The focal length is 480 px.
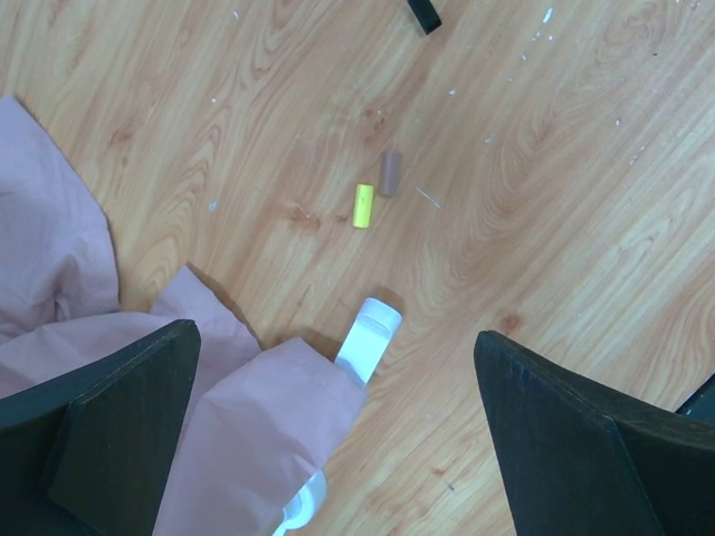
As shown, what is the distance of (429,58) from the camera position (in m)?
0.33

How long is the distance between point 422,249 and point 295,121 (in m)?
0.13

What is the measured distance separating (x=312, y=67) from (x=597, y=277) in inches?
9.57

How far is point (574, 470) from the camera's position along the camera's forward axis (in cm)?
8.7

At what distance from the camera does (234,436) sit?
0.33m

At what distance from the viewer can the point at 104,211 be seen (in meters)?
0.42

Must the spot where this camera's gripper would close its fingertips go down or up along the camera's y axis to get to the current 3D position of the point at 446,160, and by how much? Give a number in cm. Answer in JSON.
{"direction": "up", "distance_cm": 9.4}

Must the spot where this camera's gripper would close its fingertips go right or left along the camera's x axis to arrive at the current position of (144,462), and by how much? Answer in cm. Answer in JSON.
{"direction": "left", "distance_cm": 4.2}

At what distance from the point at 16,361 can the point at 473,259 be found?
37.4 centimetres

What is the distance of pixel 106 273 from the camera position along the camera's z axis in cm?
41.7

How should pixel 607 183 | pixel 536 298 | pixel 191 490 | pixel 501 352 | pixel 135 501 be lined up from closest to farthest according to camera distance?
pixel 135 501 → pixel 501 352 → pixel 191 490 → pixel 607 183 → pixel 536 298

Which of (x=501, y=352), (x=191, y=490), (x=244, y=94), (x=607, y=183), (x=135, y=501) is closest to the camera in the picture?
(x=135, y=501)

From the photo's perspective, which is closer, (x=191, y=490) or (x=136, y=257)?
(x=191, y=490)

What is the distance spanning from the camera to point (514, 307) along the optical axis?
0.34m

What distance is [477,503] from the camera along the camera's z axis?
367 millimetres

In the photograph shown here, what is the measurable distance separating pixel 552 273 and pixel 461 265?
0.193ft

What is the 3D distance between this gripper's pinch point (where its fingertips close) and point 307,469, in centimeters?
21.1

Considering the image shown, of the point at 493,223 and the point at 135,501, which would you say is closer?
the point at 135,501

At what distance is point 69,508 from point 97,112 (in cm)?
41.4

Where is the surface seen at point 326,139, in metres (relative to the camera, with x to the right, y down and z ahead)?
(-0.023, -0.095, 0.354)

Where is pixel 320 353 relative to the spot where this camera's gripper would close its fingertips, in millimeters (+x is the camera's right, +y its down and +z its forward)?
(-21, 43, 209)

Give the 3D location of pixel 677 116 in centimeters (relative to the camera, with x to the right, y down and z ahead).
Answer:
(18.9, -8.9, 29.1)

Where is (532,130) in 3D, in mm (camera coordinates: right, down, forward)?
(112, -89, 315)

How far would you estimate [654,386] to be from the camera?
0.32 meters

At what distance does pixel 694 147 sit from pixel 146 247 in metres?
0.41

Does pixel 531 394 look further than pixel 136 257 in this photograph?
No

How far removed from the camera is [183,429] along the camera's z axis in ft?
1.08
